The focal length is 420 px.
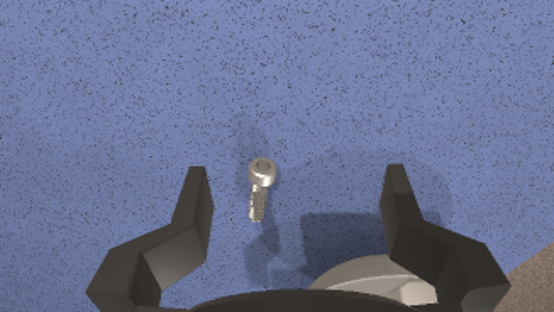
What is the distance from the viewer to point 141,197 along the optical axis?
10.64 inches

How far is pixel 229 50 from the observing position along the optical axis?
0.190 meters

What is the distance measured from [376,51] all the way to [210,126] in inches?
3.76

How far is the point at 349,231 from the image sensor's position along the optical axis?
0.285 meters

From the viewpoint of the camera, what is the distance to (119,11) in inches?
6.99

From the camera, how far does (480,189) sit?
0.252m

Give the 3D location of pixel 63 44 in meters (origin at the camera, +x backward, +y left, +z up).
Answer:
(-0.191, 0.110, 0.054)

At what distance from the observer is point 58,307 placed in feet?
1.414

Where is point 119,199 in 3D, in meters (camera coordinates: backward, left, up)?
(-0.273, 0.108, -0.031)

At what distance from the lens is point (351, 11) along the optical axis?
6.82 inches

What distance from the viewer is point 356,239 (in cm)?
29.2
